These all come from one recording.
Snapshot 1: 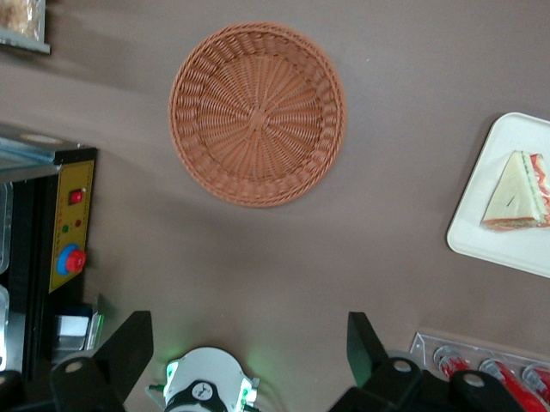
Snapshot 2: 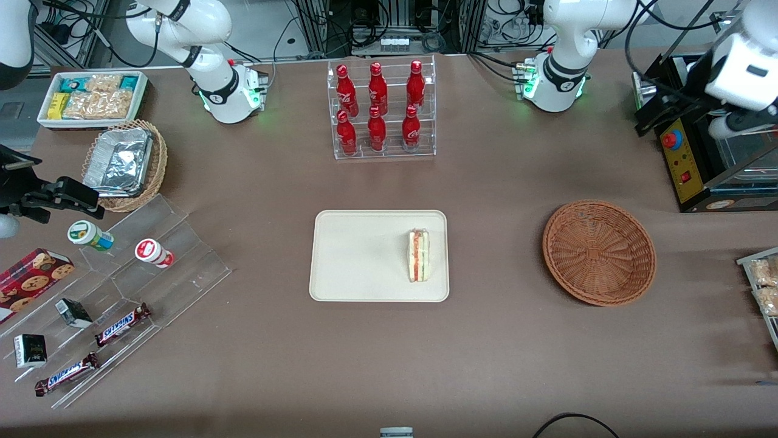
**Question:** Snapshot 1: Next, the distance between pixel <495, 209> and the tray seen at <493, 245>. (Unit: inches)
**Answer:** 2.8

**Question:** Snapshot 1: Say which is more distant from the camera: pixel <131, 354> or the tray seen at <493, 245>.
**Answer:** tray seen at <493, 245>

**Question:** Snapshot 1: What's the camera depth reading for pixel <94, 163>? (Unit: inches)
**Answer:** 24.7

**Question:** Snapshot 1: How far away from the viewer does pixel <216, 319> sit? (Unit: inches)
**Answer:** 27.6

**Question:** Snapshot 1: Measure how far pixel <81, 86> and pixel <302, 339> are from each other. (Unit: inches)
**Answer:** 25.7

